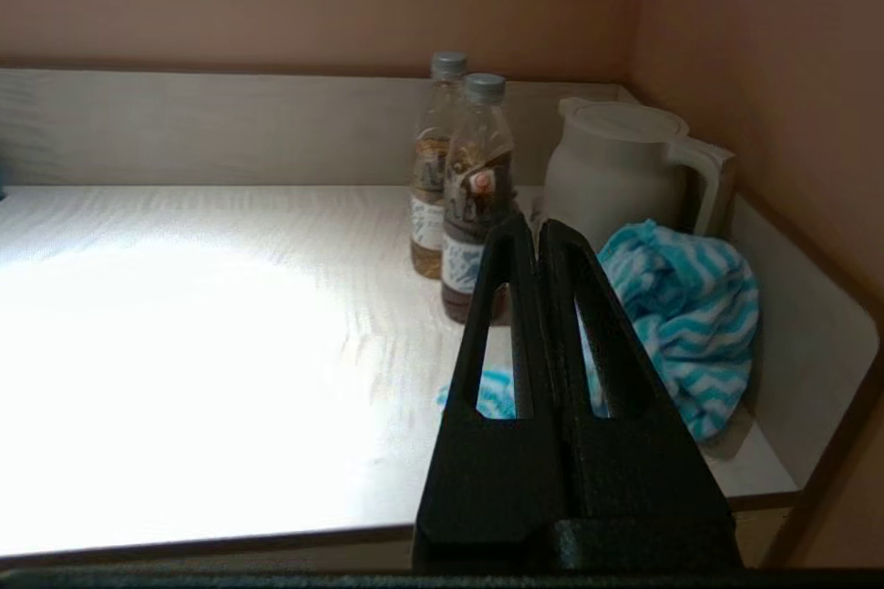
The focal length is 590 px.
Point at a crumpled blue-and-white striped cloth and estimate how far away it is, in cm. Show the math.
Position in the image: (683, 315)
Endpoints: (650, 220), (741, 393)
Size in pixels = √((741 − 650)² + (393 − 220)²) = 195 px
Physical size ≈ 15.7 cm
Depth = focal length × physical size ÷ size in pixels = 590 × 15.7 ÷ 195 = 47.5 cm
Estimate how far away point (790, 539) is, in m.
0.471
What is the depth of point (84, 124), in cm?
72.0
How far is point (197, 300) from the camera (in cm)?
59.2
